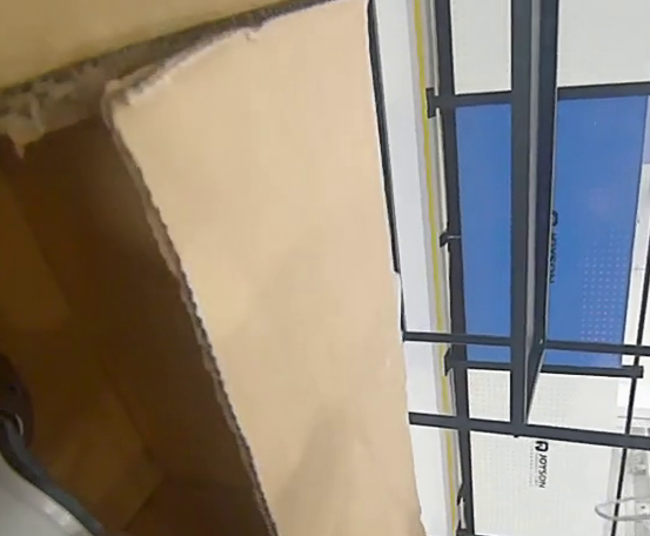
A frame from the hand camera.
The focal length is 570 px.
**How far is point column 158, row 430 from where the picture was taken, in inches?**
11.8 in

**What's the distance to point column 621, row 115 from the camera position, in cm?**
254.6 cm

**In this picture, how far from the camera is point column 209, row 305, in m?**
0.102 m

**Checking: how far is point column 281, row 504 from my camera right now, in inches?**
4.9 in

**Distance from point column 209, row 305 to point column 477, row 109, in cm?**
295.6 cm

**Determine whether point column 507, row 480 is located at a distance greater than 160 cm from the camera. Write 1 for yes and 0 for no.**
1

